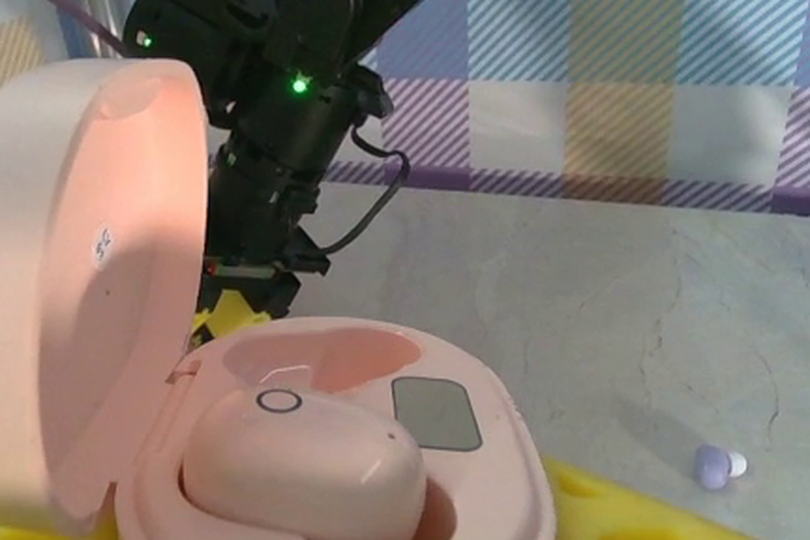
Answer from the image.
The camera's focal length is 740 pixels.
Moving the seated earbud toward the lid: is that a move to the left or to the right in this view? left
Picture-wise, does getting the lid to the pink charging case seen at (104, 173) require moving it down or up? up
The pink charging case seen at (104, 173) stays where it is. Does the seated earbud need to move up or down in the image to get there? up
Should the pink charging case seen at (104, 173) be moved right or left so that it lands in the horizontal middle of the photo? right
